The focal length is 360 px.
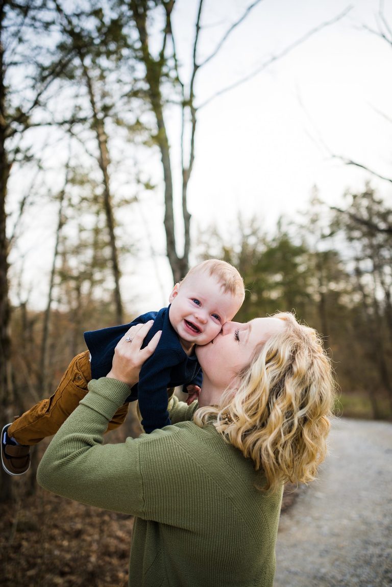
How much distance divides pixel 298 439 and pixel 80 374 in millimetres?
1186

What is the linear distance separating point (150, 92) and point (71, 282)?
7.31 m

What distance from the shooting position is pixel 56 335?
1245cm

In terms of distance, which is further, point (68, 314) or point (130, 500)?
point (68, 314)

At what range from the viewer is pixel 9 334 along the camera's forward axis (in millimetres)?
4348

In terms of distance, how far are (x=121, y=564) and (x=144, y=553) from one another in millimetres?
3675

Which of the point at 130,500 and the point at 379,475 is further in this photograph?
the point at 379,475

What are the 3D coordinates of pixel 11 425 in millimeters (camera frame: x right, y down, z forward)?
(-1077, 772, 2102)

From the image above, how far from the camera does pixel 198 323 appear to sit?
1.94 meters

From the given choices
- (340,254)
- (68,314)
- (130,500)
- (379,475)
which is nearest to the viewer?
(130,500)

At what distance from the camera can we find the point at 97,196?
28.5 ft

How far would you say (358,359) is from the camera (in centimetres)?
1986

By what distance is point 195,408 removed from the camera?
2.09 metres

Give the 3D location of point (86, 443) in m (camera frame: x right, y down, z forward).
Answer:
(-0.41, 0.56, 1.34)

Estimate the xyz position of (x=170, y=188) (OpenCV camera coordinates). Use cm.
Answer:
(-36, -147, 507)

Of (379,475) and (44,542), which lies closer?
(44,542)

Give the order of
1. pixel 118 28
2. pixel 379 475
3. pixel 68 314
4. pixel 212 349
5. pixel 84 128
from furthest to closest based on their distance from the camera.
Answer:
pixel 68 314 → pixel 379 475 → pixel 84 128 → pixel 118 28 → pixel 212 349

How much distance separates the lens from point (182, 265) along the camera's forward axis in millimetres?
4676

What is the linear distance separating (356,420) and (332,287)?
22.1 ft

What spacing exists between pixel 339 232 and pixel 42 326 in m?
13.9

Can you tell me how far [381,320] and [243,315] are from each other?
44.0 ft

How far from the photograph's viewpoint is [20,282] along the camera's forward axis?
930 cm

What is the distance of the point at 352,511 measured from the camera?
244 inches
